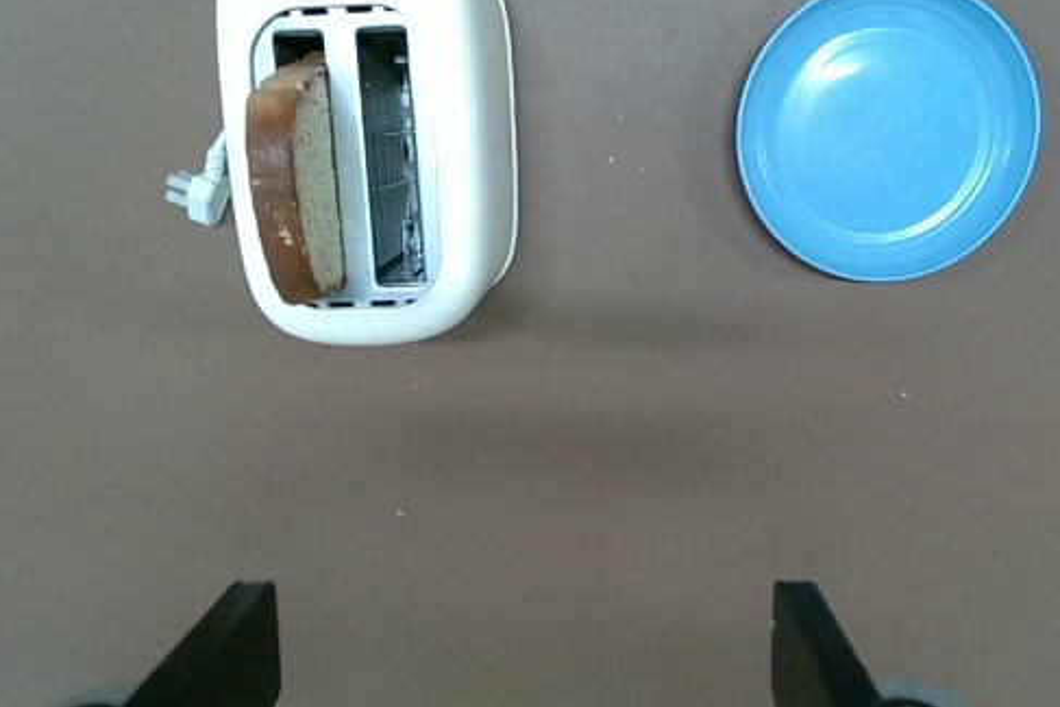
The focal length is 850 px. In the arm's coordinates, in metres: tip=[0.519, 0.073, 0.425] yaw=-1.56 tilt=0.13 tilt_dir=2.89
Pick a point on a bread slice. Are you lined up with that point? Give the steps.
Bread slice: at (286, 109)
Spot straight below the gripper: (588, 237)
Error right in the picture ~ -0.120 m
Error up in the picture ~ 0.093 m
Picture right, in the arm's axes = (cos(yaw), sin(yaw)) = (cos(-1.56), sin(-1.56)) = (0.011, -1.000)
Picture up, in the arm's axes = (-sin(yaw), cos(yaw)) = (1.000, 0.011)
Move = error right * picture right + error up * picture up = -0.120 * (0.011, -1.000) + 0.093 * (1.000, 0.011) = (0.092, 0.121) m
Target = tip + move = (0.519, 0.073) + (0.092, 0.121) = (0.611, 0.194) m
Distance to move = sqrt(0.092**2 + 0.121**2) = 0.152 m
Lined up (within 0.02 m)? 0.152 >= 0.02, so no
